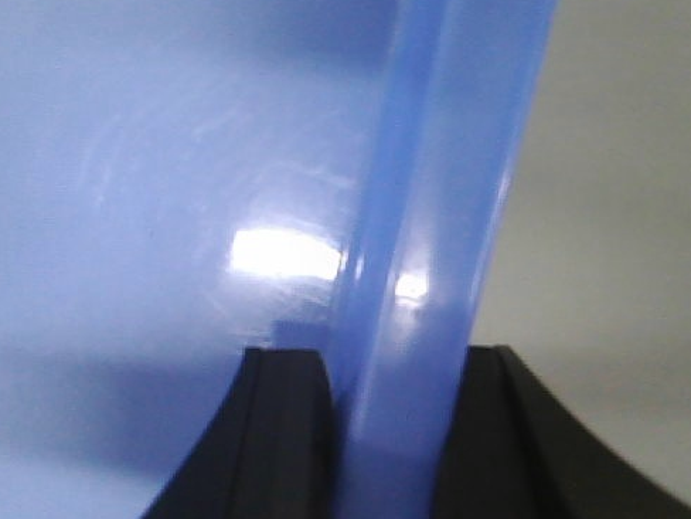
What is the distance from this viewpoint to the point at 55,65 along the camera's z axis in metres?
0.15

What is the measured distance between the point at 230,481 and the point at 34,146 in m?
0.10

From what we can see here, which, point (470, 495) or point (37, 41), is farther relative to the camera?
point (37, 41)

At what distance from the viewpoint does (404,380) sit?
0.09m

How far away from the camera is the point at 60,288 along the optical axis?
0.501 ft

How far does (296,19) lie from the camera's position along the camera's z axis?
148mm

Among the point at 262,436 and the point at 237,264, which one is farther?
the point at 237,264

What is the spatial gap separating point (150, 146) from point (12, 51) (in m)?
0.03

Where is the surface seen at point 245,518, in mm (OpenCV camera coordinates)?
(-10, 26, 73)

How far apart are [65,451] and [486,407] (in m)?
0.10

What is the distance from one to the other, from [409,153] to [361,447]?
0.06 metres

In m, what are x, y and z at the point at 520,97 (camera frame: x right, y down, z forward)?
(0.024, -0.023, 0.095)

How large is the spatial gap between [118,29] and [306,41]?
0.131 ft

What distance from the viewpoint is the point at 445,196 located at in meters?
0.09

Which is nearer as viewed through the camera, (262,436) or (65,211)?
(262,436)

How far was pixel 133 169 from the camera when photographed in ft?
0.49

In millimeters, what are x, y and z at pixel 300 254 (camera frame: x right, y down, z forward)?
(-10, -1, 152)

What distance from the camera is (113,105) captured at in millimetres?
149

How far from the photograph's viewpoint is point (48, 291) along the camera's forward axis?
0.501ft

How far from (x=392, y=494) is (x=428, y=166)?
4.2cm

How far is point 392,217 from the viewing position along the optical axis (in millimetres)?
132
